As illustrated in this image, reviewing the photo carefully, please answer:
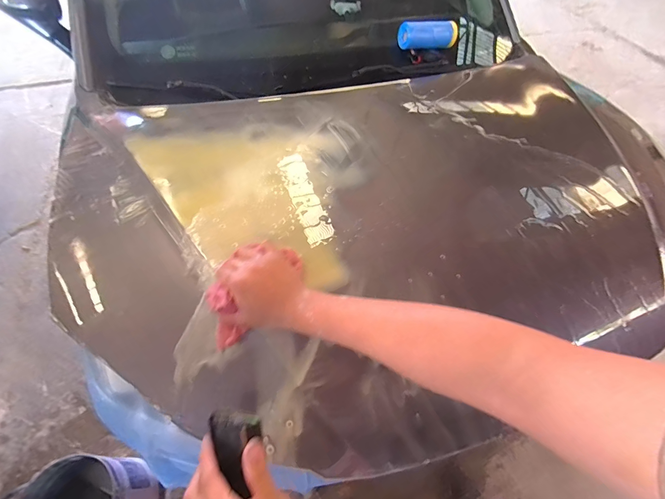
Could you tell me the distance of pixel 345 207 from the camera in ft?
1.829

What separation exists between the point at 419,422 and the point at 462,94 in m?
1.344

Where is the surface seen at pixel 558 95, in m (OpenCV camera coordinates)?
(0.753, -0.513, 1.044)

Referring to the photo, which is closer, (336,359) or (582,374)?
(582,374)

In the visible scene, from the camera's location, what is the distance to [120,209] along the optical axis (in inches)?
22.57

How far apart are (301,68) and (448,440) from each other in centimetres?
95.2

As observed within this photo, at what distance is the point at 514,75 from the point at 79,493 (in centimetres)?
206.4

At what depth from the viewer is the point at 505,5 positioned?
3.629 ft

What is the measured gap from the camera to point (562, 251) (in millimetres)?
574

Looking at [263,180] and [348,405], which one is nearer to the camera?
[348,405]

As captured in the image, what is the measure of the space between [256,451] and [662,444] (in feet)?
1.070

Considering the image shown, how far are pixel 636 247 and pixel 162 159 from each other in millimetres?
938

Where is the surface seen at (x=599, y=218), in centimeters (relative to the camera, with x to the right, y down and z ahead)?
(52.3, -6.2, 61.5)

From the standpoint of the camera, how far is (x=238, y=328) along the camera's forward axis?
1.487 feet

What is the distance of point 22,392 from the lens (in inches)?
53.16

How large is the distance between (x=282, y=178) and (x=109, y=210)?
1.053ft

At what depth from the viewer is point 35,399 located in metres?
1.357

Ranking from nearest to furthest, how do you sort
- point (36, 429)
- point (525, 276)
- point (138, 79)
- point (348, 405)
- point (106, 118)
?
point (348, 405)
point (525, 276)
point (106, 118)
point (138, 79)
point (36, 429)

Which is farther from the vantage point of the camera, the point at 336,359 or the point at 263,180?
the point at 263,180

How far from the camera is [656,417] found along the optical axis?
0.646 ft

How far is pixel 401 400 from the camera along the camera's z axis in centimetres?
45.2

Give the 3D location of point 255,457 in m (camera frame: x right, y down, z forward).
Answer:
(-0.080, 0.216, 0.325)

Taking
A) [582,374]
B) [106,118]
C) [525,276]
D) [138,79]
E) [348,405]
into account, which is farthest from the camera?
[138,79]
